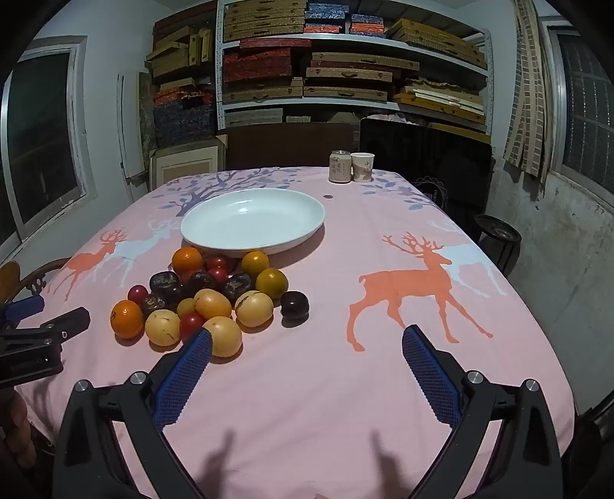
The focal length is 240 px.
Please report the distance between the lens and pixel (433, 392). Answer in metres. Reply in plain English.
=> The camera sees pixel (433, 392) at a depth of 0.07 metres.
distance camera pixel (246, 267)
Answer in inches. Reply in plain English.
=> Looking through the camera, pixel (246, 267) is about 11 inches away.
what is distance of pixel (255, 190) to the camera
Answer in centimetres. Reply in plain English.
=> Pixel (255, 190) appears at a camera distance of 50 centimetres.
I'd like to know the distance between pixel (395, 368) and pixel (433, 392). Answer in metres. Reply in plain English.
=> A straight line from pixel (395, 368) to pixel (433, 392) would be 0.14 metres long.
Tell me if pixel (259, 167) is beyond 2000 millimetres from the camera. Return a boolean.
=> False
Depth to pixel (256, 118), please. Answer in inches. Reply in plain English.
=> In this image, the depth of pixel (256, 118) is roughly 53 inches.
